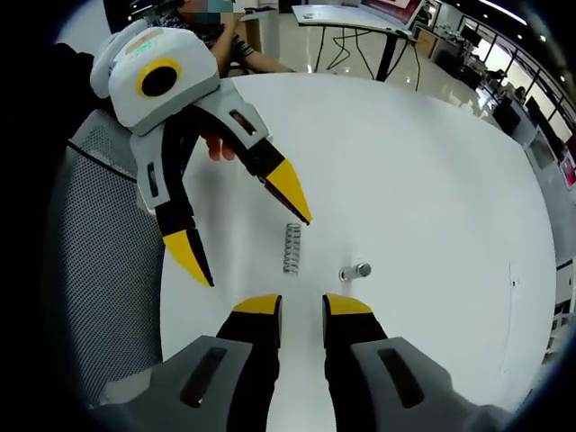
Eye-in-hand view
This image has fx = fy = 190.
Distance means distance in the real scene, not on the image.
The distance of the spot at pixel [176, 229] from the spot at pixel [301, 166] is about 17.1 cm.
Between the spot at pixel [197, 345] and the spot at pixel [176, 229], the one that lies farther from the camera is the spot at pixel [176, 229].
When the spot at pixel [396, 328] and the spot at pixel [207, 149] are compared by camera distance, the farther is the spot at pixel [207, 149].
